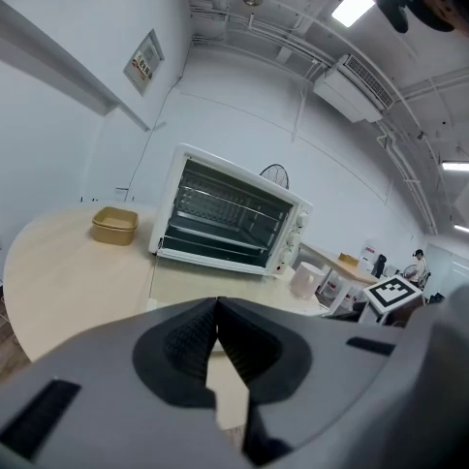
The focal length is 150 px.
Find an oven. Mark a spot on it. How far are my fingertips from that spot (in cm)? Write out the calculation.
Where the fingertips would meet: at (224, 295), depth ≈ 11.0 cm
Oven: at (234, 219), depth ≈ 61.3 cm
Ahead = object depth − fingertip depth = 61.3 − 11.0 = 50.3 cm
Right of the fingertips ≈ 7.6 cm
Down from the fingertips ≈ -9.0 cm
Total distance = √(ahead² + right² + down²) = √(50.3² + 7.6² + (-9.0)²) = 51.7 cm
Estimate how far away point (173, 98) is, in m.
1.447
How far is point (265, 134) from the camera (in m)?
1.625
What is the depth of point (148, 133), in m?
1.517
